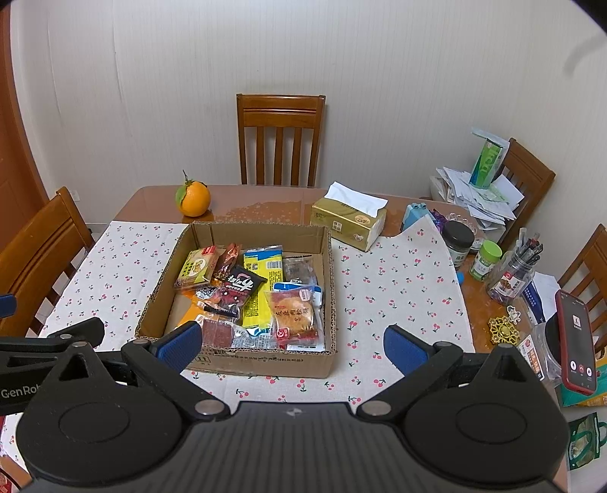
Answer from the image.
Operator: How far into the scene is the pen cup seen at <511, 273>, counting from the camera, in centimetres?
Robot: approximately 41.3 centimetres
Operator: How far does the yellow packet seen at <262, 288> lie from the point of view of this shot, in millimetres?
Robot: approximately 437 millimetres
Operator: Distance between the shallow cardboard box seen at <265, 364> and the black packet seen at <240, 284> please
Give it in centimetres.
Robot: approximately 13.5 centimetres
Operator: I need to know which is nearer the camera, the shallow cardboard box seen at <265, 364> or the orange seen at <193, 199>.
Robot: the shallow cardboard box
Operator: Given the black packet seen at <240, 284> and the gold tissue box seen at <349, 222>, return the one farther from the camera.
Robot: the gold tissue box
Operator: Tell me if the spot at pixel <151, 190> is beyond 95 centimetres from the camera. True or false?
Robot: false
